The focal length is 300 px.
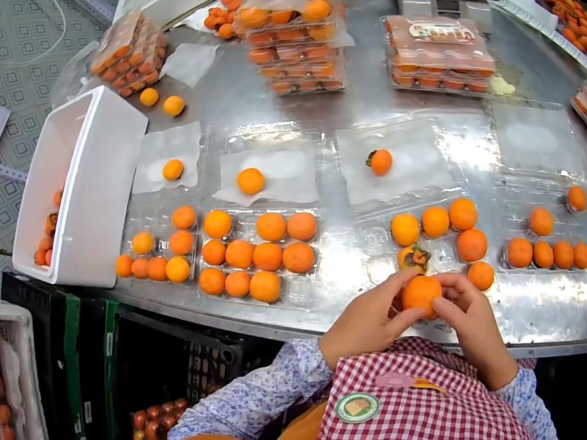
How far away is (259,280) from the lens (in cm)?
48.3

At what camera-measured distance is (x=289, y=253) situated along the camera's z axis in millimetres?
489

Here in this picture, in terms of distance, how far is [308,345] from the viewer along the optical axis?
32.3cm

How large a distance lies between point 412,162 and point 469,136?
0.142 m

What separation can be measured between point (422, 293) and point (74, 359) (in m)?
0.662

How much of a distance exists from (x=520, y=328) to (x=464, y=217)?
235 millimetres

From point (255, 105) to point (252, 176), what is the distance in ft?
0.683

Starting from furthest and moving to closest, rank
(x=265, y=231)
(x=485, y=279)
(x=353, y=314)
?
(x=265, y=231)
(x=485, y=279)
(x=353, y=314)

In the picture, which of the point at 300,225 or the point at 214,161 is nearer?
the point at 300,225

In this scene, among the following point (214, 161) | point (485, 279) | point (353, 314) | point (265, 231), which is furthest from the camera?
point (214, 161)

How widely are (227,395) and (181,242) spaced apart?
335mm

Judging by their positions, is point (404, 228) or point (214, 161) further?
point (214, 161)

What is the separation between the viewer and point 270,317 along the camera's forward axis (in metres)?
0.506

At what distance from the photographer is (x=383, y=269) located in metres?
0.483

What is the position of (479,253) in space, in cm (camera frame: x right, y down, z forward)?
(29.5, 4.7, 40.2)

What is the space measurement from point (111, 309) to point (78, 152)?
366 mm

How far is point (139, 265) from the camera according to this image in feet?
1.854

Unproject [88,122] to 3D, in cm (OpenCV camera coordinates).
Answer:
(-45.5, -23.3, 52.9)

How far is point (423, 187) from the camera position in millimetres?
484

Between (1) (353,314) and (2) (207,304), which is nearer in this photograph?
(1) (353,314)

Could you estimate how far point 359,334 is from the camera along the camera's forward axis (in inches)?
12.05

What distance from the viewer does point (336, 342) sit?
0.311 meters

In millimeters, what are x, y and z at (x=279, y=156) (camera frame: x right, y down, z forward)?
(-27, -125, 575)
